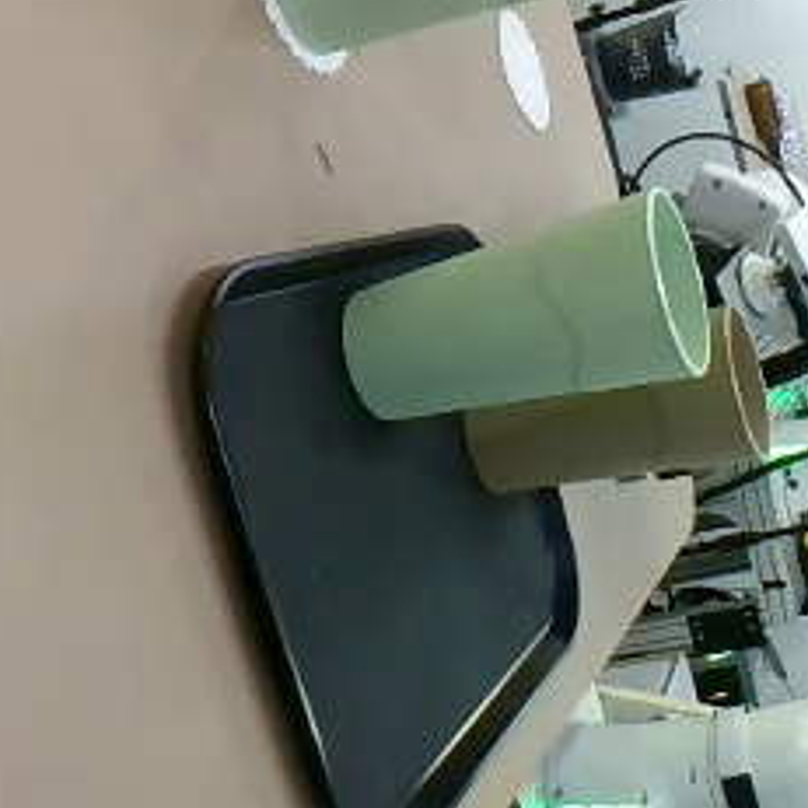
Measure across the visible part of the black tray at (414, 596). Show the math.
Physical size ≈ 26.3 cm
Edge pixels: (310, 253), (478, 772)
Size in the image = √((478 − 310)² + (772 − 253)²) = 546 px
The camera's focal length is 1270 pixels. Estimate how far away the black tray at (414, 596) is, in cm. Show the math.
Distance = focal length × physical size ÷ size in the image = 1270 × 26.3 ÷ 546 = 61.2 cm
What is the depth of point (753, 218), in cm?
76.9
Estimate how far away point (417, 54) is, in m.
0.751
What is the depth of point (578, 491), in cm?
87.1
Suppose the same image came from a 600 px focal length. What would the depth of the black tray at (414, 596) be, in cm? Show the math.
Distance = focal length × physical size ÷ size in the image = 600 × 26.3 ÷ 546 = 28.9 cm
